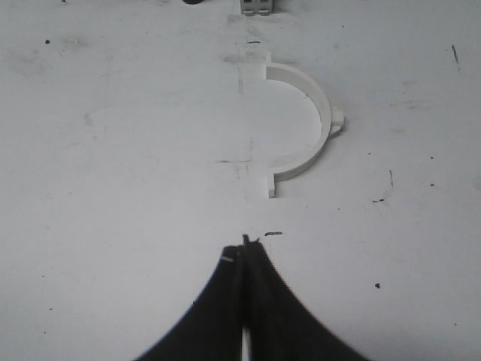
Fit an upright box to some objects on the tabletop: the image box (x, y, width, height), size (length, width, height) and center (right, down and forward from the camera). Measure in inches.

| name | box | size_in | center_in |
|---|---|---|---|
| white semicircular plastic bracket | [265, 53, 79, 145] | [5.7, 2.8, 0.7] | [2.4, -2.1, 13.9] |

